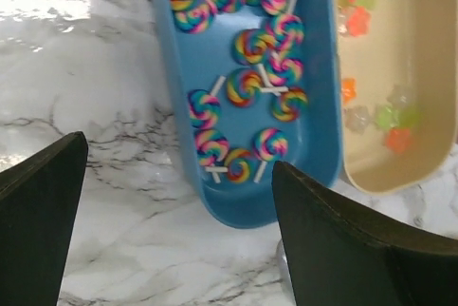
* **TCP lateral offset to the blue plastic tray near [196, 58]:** right: 9 millimeters
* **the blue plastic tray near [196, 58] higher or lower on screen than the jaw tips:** higher
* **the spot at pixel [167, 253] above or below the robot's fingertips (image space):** below
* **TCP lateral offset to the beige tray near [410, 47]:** right: 178 millimeters
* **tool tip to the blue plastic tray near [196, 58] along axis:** 109 millimeters
